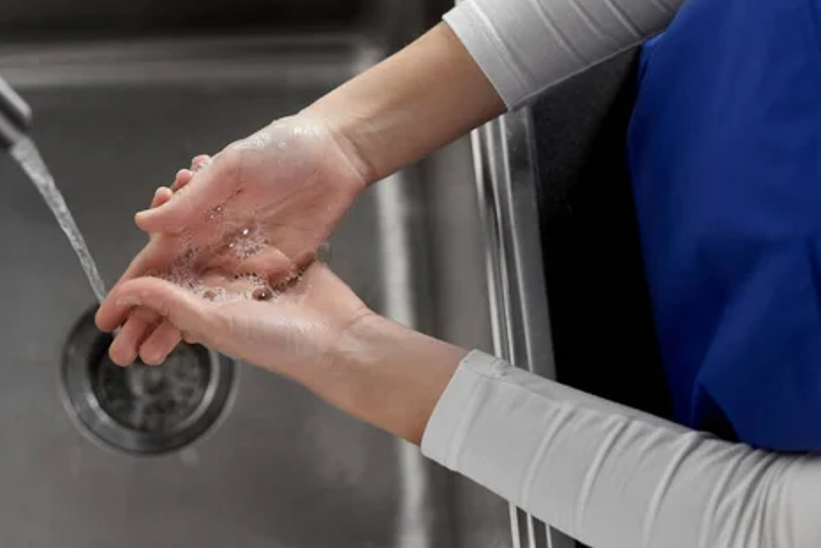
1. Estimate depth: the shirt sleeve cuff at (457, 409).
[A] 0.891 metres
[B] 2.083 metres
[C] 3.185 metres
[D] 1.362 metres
[A] 0.891 metres
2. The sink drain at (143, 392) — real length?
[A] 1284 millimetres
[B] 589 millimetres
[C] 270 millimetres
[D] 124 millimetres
[D] 124 millimetres
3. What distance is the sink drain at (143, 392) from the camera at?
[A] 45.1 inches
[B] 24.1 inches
[A] 45.1 inches
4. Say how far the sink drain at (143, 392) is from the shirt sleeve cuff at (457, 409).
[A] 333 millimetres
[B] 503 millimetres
[A] 333 millimetres
